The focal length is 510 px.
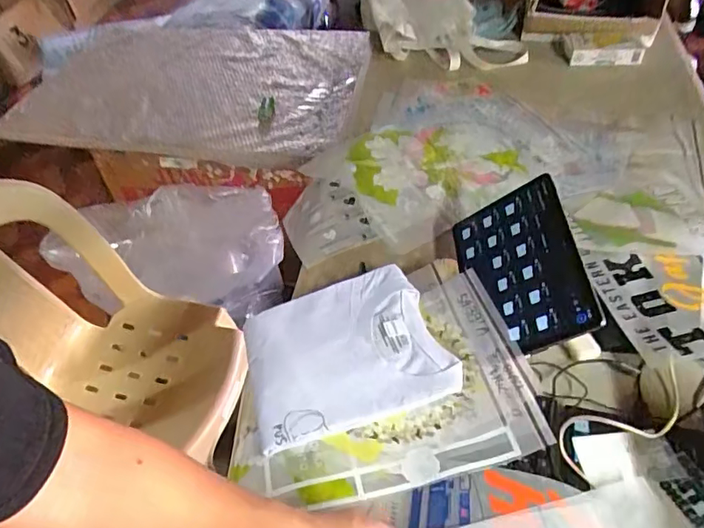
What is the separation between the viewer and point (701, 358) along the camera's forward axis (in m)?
0.69

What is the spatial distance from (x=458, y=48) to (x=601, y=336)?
0.92 m

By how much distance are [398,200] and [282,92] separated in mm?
677

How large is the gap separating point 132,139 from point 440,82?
31.78 inches

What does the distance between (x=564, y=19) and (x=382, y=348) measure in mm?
988

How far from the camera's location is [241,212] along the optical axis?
1.28 meters

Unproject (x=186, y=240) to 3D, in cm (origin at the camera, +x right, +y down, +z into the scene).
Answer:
(-44.7, -6.3, 137.0)

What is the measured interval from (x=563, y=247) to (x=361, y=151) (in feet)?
1.64

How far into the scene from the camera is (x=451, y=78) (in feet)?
3.89

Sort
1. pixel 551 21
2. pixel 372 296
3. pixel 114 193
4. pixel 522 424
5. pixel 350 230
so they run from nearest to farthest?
pixel 522 424
pixel 372 296
pixel 350 230
pixel 551 21
pixel 114 193

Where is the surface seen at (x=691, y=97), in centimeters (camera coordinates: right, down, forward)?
(66.7, -32.8, 102.7)

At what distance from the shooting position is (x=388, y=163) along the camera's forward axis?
1.03 metres

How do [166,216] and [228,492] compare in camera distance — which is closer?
[228,492]

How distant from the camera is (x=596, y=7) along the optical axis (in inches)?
51.29

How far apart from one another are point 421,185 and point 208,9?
1664 millimetres

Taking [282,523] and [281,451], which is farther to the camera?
[281,451]

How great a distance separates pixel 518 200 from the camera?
0.75 m

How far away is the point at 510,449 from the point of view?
0.60 metres

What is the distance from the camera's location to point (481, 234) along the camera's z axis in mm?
790

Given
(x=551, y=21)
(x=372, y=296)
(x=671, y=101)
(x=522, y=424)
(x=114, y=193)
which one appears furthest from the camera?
(x=114, y=193)

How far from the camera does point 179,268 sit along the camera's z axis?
1.39 m

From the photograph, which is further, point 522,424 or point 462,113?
point 462,113

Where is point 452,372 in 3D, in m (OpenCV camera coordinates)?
(0.129, 0.141, 0.669)
